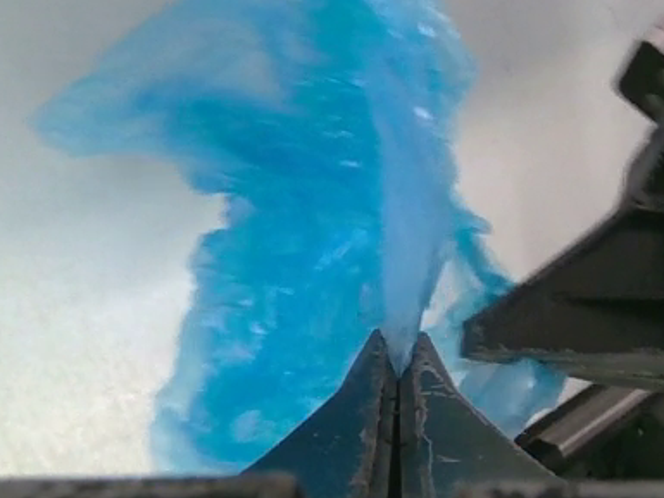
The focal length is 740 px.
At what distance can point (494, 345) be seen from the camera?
9.90 inches

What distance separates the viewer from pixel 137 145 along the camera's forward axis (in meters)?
0.307

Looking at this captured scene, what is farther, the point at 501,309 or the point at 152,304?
the point at 152,304

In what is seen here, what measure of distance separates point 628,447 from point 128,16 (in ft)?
1.384

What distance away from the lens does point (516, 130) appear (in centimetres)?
41.7

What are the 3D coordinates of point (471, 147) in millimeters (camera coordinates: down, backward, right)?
(-56, -401, 77)

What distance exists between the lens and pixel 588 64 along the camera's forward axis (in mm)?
440

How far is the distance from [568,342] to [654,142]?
0.296 feet

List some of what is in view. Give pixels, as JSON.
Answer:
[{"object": "trash bag", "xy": [313, 168]}]

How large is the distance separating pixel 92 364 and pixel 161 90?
115mm

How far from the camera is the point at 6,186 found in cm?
28.5

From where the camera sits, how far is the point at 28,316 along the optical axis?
29.6cm

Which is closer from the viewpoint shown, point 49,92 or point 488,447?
point 488,447

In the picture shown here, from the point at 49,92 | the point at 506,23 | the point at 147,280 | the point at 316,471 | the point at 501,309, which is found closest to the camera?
the point at 316,471

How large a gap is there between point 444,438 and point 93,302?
0.246 meters

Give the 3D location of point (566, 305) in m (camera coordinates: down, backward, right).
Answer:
(0.020, -0.254, 0.083)

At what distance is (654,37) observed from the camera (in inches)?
11.87

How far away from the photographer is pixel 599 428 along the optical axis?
49.5 cm
